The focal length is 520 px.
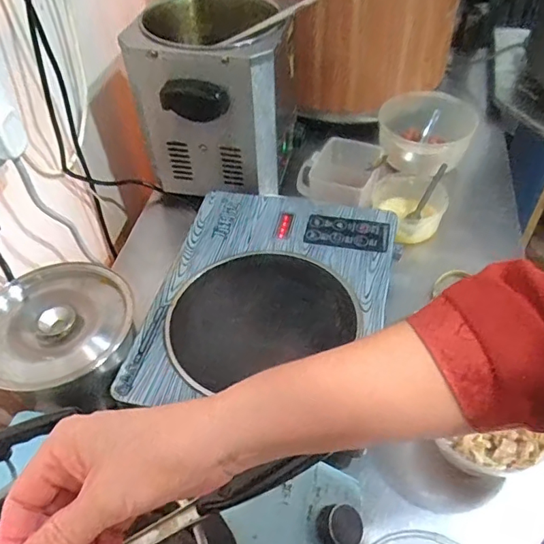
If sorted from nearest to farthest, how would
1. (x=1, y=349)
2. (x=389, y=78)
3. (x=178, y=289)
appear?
(x=1, y=349) < (x=178, y=289) < (x=389, y=78)

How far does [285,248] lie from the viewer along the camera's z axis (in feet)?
2.326

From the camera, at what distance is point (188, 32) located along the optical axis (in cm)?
89.3

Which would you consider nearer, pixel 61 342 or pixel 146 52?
pixel 61 342

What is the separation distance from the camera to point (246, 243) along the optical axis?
2.384ft

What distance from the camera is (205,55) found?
707 mm

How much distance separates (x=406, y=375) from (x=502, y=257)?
0.676 meters

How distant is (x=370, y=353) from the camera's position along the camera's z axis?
27.2 cm

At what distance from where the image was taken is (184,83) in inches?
29.22

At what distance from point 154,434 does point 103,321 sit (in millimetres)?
412

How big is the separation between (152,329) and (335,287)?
227 millimetres

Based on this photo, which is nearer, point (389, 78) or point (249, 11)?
point (249, 11)

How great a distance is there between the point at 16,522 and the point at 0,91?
0.432m

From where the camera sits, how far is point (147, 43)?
735 millimetres

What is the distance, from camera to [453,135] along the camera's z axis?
1.016 m

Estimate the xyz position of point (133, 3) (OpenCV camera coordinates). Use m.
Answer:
(-0.277, -0.538, 1.101)

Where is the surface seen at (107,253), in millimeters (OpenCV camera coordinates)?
(-293, -31, 946)

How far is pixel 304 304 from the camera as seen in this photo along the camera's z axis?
623 millimetres

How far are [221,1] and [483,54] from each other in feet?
2.338

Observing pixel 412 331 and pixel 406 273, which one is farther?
pixel 406 273

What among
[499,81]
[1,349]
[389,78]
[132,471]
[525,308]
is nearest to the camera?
[132,471]

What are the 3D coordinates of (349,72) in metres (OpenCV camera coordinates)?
(0.153, -0.388, 1.038)

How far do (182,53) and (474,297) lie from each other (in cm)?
57.3
